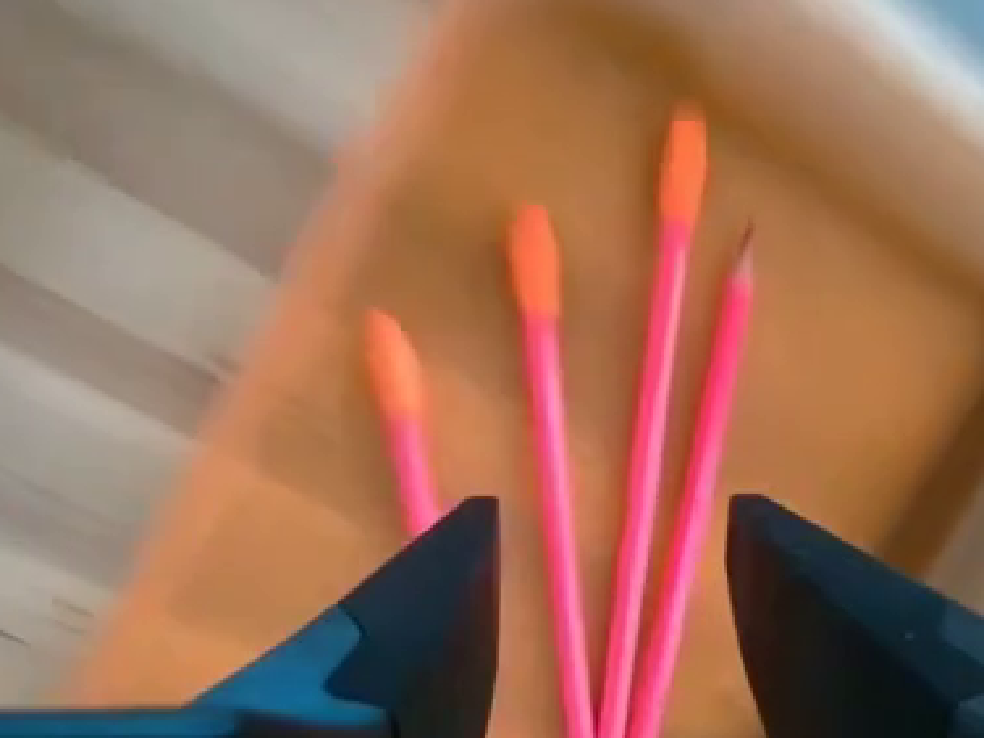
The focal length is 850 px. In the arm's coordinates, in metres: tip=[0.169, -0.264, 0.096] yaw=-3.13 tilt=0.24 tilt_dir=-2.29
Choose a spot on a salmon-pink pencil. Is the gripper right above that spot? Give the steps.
Salmon-pink pencil: at (536, 279)
Spot straight below the gripper: (514, 380)
Gap right in the picture ≈ 0.005 m
Gap up in the picture ≈ 0.026 m
Picture right, in the arm's axes = (cos(yaw), sin(yaw)) = (cos(-3.13), sin(-3.13)) = (-1.000, -0.012)
Picture up, in the arm's axes = (-sin(yaw), cos(yaw)) = (0.012, -1.000)
Move = gap right * picture right + gap up * picture up = 0.005 * (-1.000, -0.012) + 0.026 * (0.012, -1.000) = (-0.005, -0.026) m
New position = tip + move = (0.169, -0.264) + (-0.005, -0.026) = (0.164, -0.290) m
Distance to move = sqrt((-0.005)^2 + (-0.026)^2) = 0.026 m
Lined up (within 0.02 m)? 0.026 >= 0.02, so no
